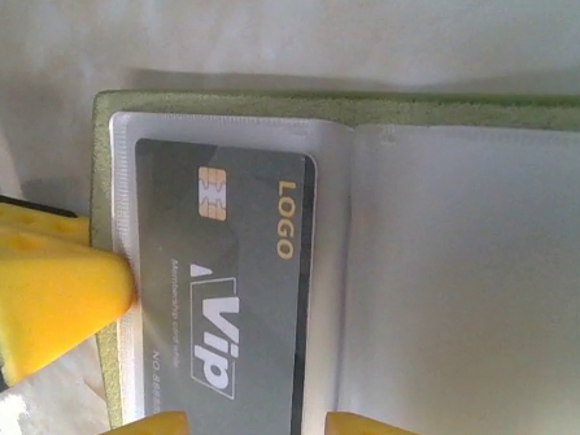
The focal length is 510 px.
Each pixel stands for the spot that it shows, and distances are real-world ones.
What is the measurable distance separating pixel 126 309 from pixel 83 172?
54 mm

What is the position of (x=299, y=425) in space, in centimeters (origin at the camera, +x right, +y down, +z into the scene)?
(0.2, 4.5, 10.9)

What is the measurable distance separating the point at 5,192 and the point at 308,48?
0.500 ft

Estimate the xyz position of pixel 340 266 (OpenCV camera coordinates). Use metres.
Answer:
(0.010, 0.010, 0.106)

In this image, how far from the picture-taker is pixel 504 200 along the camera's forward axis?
90 millimetres

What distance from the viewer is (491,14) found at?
0.087m

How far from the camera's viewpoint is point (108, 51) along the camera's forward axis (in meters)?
0.146

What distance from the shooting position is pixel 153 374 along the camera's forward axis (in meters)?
0.138

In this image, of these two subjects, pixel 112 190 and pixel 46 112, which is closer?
pixel 112 190

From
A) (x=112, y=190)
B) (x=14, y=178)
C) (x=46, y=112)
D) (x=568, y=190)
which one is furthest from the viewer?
(x=14, y=178)

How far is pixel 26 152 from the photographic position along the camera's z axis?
18.4 centimetres

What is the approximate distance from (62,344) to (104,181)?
0.045 m

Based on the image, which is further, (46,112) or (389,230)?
(46,112)

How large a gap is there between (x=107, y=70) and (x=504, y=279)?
0.119 m

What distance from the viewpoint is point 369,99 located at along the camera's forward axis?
101 mm

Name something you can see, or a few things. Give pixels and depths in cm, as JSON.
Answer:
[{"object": "olive-green card holder", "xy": [357, 111], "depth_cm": 10.3}, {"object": "dark grey credit card", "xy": [229, 318], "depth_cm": 11.6}]

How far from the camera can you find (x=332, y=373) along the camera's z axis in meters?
0.111

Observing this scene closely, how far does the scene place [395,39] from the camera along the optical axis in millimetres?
97
